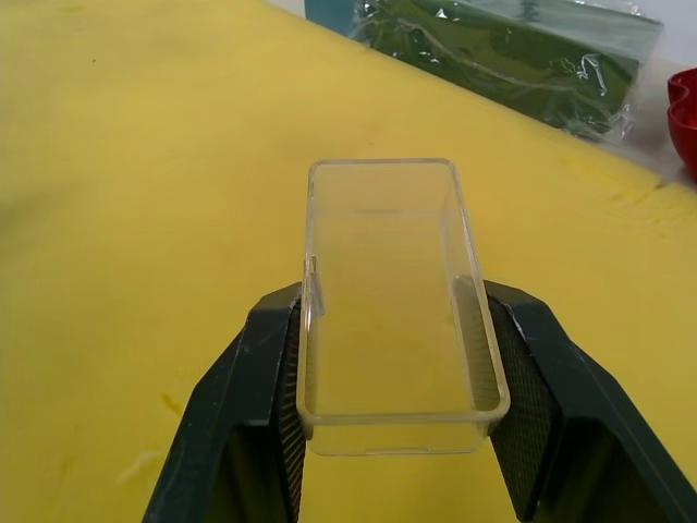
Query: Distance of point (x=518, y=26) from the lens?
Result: Around 30.0 centimetres
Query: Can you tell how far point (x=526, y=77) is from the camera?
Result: Around 30.4 centimetres
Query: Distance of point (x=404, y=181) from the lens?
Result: Around 11.8 centimetres
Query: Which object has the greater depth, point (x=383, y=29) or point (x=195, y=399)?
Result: Point (x=383, y=29)
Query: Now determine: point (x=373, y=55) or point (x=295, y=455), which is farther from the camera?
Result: Point (x=373, y=55)
